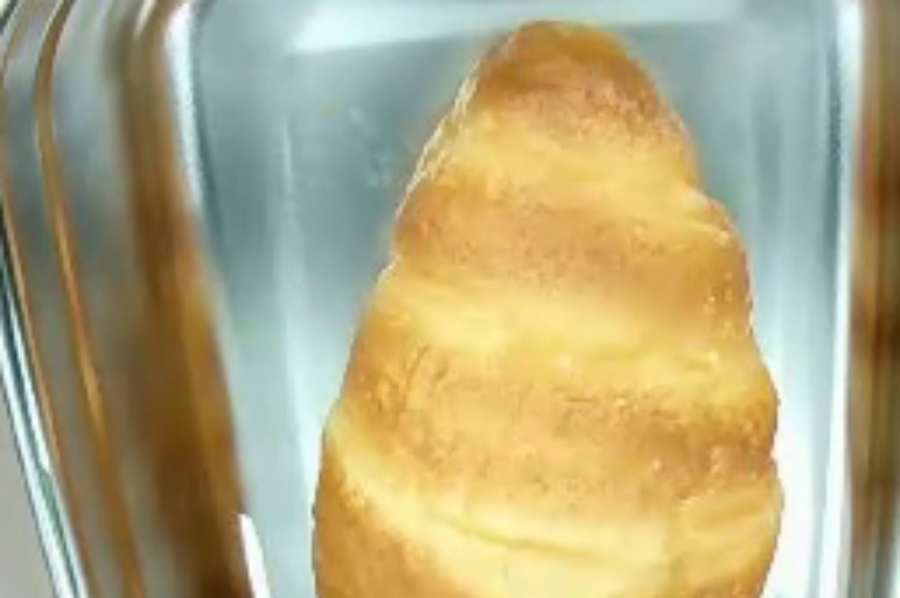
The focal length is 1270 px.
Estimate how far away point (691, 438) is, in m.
0.163
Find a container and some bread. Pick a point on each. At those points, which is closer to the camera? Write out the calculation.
Container: at (215, 64), depth: about 18.5 cm
Bread: at (551, 484), depth: about 15.9 cm
Compare the depths: 15.9 < 18.5
Answer: bread
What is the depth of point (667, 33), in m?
0.182
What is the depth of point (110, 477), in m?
0.165
